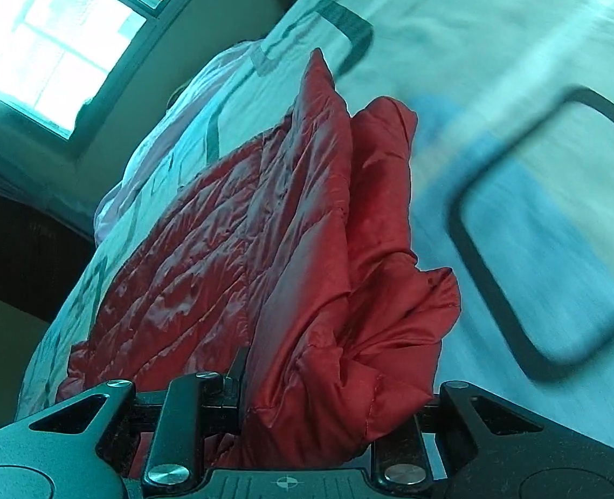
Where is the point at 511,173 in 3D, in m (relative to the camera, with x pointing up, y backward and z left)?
(0.035, -0.164, -0.093)

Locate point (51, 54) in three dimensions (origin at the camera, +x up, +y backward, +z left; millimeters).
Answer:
(1013, -1568, 1283)

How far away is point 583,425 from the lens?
98 millimetres

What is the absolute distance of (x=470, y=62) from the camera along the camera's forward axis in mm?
210

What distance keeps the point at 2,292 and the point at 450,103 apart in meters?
2.867

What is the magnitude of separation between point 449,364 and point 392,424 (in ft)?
0.280

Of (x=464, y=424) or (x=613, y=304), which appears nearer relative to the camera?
(x=464, y=424)

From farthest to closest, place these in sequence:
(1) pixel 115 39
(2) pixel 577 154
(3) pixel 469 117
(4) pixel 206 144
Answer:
(1) pixel 115 39, (4) pixel 206 144, (3) pixel 469 117, (2) pixel 577 154

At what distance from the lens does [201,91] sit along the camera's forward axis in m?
0.756

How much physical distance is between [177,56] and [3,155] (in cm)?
104.1

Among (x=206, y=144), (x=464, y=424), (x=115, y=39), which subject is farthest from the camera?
(x=115, y=39)

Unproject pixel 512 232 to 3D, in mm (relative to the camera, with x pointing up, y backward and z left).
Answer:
(8, -151, -85)

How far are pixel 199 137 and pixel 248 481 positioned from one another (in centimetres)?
55.0

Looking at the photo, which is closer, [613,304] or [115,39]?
[613,304]

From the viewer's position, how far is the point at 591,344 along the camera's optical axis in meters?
0.109

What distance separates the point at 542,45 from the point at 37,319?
9.875 feet

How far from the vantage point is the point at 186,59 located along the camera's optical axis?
169.5 cm

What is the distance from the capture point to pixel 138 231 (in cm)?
57.0

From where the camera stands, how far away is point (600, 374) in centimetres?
10.2

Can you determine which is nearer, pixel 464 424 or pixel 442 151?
pixel 464 424

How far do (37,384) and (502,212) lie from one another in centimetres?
94.5

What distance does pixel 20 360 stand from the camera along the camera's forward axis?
204.2 cm

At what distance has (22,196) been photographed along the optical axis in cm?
170.7
